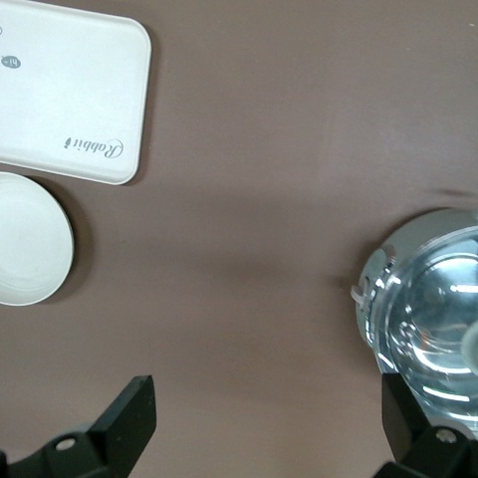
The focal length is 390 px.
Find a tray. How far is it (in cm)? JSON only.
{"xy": [60, 72], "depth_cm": 52.8}
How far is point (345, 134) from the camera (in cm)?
50.9
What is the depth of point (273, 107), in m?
0.512
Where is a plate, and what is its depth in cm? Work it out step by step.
Position in the image: (23, 233)
Opposite edges: (23, 177), (23, 305)
Span in pixels = 305 - 177 = 128 px
Real span ≈ 18.8 cm
Depth = focal length × real span / span in pixels = 390 × 18.8 / 128 = 57.3 cm
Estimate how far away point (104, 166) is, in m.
0.545
